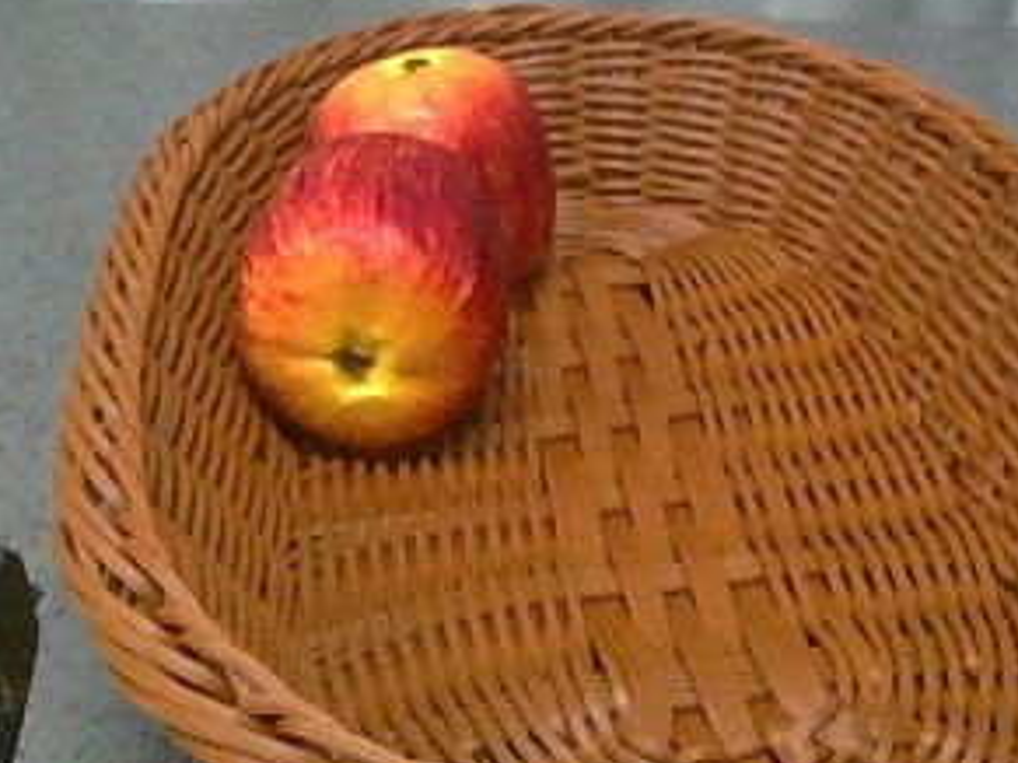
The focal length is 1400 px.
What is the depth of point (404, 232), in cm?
31.3
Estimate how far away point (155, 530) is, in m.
0.23
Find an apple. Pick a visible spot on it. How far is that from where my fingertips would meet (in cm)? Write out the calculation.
Where the fingertips would meet: pixel (594, 570), depth ~ 10.2 cm
Apple: pixel (376, 264), depth ~ 31.0 cm
Forward = object depth - fingertip depth = 31.0 - 10.2 = 20.8 cm
Right of the fingertips ~ -3.0 cm
Down from the fingertips ~ -2.4 cm
Distance = sqrt(forward**2 + right**2 + down**2) = sqrt(20.8**2 + (-3.0)**2 + (-2.4)**2) = 21.2 cm
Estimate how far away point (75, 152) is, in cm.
52.0
